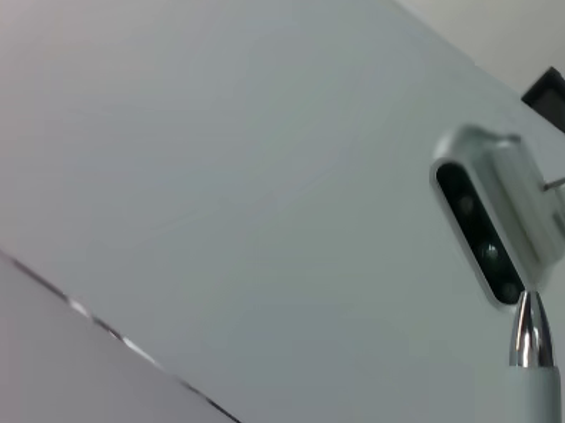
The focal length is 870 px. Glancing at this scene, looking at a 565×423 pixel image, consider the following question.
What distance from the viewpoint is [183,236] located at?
817mm

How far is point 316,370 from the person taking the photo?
82.3 cm

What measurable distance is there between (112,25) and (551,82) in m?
1.570

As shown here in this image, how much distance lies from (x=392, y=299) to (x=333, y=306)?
5.5cm

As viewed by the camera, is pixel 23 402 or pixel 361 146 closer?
pixel 23 402

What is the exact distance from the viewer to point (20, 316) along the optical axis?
769 millimetres

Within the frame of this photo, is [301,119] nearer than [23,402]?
No

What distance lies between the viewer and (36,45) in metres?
0.802

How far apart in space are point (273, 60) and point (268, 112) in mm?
46

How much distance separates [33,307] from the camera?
0.791 meters

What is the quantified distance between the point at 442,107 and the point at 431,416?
0.955 ft

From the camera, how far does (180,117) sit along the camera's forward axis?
799mm

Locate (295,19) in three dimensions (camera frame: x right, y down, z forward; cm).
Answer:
(1.2, -17.0, 77.4)

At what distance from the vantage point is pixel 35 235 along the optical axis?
832 mm

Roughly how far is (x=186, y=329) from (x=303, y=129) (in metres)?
0.221

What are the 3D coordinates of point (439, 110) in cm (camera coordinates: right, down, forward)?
(14.0, -9.0, 77.1)

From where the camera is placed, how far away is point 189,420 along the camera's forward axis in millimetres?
794

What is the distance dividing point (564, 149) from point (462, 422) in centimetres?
27.2

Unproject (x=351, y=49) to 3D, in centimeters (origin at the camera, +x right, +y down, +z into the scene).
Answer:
(6.1, -14.4, 77.2)

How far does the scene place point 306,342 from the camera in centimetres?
81.9
